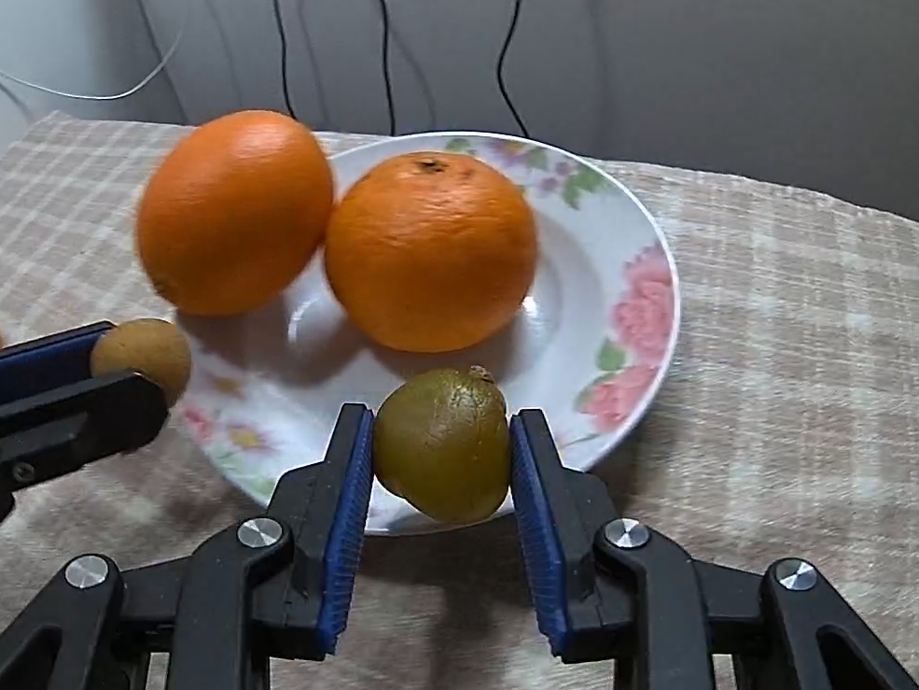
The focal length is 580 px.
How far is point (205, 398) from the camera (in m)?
0.175
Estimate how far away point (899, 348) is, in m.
0.177
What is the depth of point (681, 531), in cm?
15.0
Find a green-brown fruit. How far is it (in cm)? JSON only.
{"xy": [440, 443], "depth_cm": 11.0}
